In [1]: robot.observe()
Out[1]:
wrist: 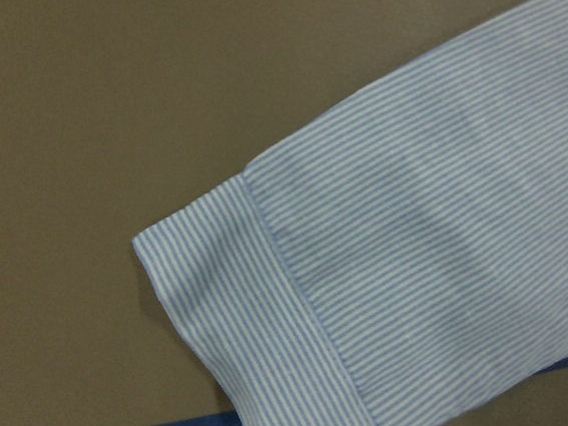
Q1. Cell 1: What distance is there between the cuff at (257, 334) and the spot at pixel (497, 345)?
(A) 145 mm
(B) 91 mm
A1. B

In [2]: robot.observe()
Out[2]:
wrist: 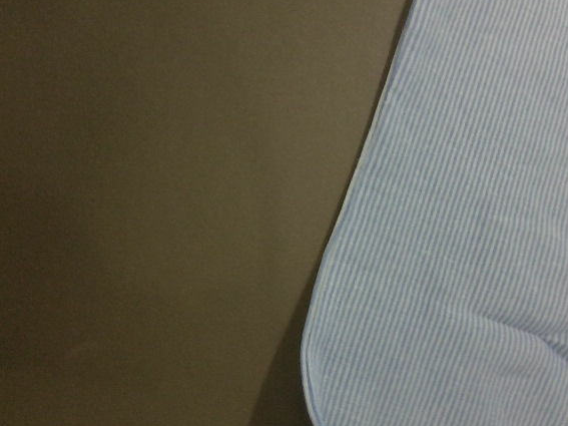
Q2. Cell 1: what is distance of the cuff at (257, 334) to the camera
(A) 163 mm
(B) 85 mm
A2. A

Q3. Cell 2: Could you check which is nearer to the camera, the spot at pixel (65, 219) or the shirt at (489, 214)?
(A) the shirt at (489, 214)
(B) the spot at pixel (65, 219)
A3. B

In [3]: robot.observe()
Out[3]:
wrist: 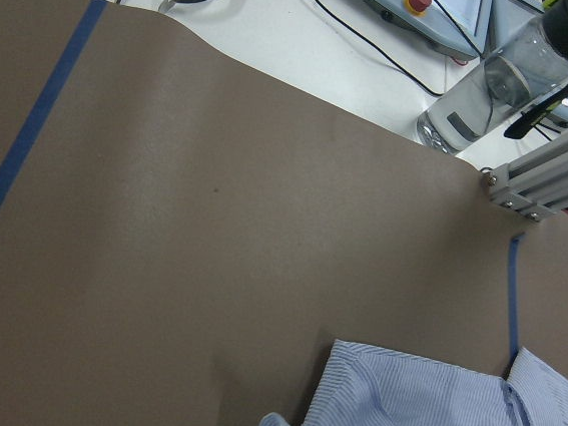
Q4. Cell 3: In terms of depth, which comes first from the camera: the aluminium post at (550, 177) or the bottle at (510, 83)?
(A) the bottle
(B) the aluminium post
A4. B

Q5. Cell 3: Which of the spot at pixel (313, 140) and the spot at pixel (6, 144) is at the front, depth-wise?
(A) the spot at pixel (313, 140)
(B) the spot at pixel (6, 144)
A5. B

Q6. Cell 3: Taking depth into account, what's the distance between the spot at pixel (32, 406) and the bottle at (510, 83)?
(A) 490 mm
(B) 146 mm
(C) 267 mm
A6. A

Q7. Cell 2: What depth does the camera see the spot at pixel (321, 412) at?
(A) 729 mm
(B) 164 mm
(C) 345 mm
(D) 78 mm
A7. B

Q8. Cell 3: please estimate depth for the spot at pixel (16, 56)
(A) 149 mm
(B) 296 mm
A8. B

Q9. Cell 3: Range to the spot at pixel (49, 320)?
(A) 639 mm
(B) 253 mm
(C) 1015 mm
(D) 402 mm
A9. B

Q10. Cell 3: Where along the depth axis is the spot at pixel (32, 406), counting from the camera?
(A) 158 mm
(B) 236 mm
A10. B

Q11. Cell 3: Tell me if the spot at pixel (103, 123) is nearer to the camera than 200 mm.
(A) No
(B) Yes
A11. A

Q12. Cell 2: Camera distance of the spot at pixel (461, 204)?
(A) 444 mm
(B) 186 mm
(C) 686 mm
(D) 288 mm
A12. B

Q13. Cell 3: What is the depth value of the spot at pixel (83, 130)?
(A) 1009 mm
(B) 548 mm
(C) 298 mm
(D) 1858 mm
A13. C

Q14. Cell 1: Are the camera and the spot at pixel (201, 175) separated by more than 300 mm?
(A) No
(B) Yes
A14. A

